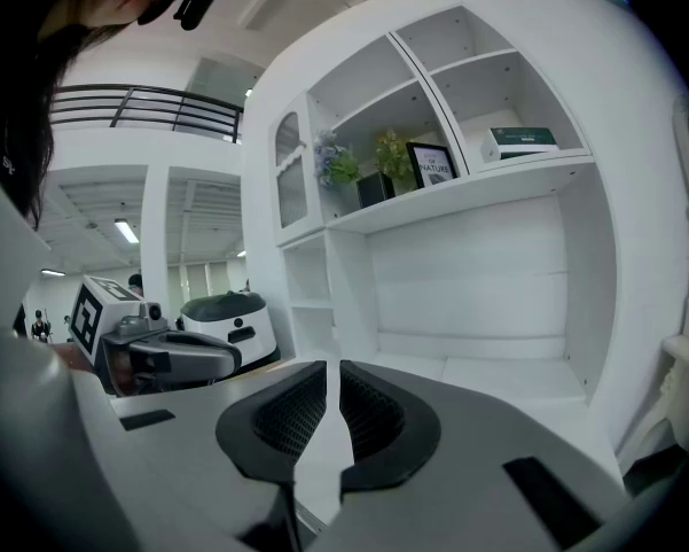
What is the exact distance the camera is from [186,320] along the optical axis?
2.386ft

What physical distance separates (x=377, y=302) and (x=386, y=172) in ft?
1.66

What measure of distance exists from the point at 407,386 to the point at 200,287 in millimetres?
6857

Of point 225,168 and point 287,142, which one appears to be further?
point 225,168

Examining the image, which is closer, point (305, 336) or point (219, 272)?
point (305, 336)

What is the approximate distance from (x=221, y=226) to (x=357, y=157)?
3.87 metres

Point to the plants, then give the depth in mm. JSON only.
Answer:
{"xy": [388, 157], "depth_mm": 489}

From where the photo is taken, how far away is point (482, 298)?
0.48 meters

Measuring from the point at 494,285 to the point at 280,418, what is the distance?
2.087 feet

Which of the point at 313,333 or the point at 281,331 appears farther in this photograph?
the point at 281,331

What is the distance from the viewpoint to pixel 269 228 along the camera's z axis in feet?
4.16

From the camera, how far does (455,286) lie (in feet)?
1.74

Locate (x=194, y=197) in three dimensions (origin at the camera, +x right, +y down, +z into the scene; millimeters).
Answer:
(-2254, -1172, 1965)

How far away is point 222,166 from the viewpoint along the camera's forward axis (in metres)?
1.47

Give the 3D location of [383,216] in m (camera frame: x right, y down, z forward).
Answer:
(0.115, -0.175, 0.488)

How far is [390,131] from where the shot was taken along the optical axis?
0.47 metres

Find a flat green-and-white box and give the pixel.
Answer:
(522, 140)

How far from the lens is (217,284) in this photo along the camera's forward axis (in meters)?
5.16

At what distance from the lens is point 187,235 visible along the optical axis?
3152 millimetres
